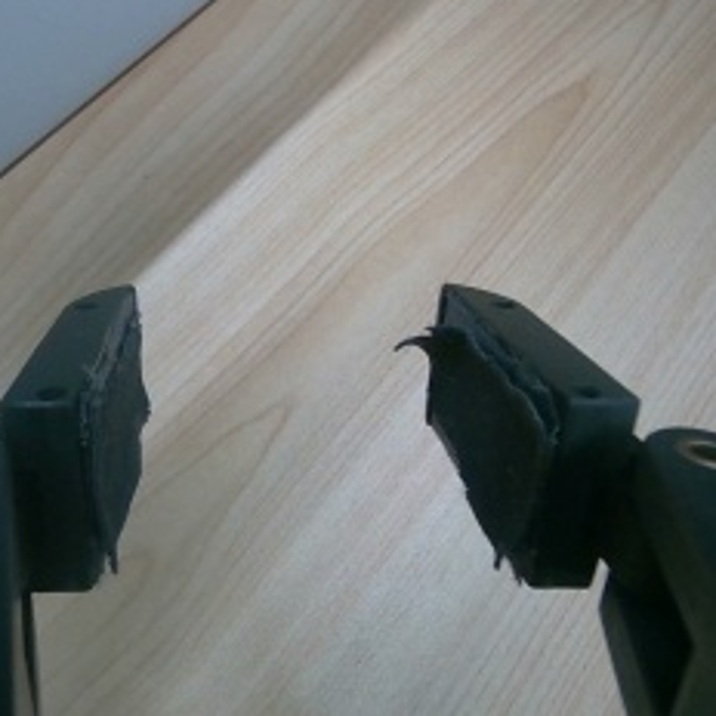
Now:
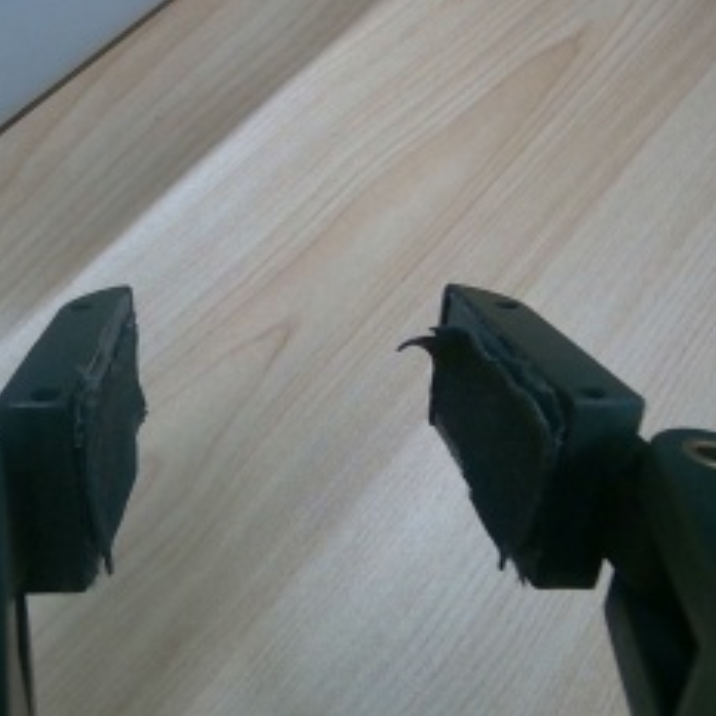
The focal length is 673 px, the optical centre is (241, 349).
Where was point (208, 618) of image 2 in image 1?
out of view
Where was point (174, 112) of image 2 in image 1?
[164, 169]
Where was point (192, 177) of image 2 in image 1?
[184, 241]
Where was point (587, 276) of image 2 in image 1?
[597, 342]
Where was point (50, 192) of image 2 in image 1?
[33, 261]
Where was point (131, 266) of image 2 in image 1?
hidden
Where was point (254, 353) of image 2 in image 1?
[251, 435]
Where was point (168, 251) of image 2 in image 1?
[159, 324]
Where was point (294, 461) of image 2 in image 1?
[294, 552]
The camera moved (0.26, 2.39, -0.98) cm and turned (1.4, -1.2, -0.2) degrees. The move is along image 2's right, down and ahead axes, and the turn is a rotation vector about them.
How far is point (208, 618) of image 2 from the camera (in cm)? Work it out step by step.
Match in image 1: out of view, so can't triangulate
Estimated depth ≈ 15.3 cm
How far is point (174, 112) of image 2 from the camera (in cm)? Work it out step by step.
Match in image 1: (164, 169)
Lens distortion: small
With the camera's turn undone = (164, 169) rotated by (-1.4, 1.2, 0.2) degrees = (179, 187)
Shift in y = 187 - 112 = 75 px
Pixels from centre = 187 - 349 = -162 px
Depth = (focal length · move down - pixels from centre · move ahead) / shift = (673 · 2.39 - (-162) · (-0.98)) / 75 = (1608.47 - 158.76) / 75 = 1449.71 / 75 = 19.3 cm
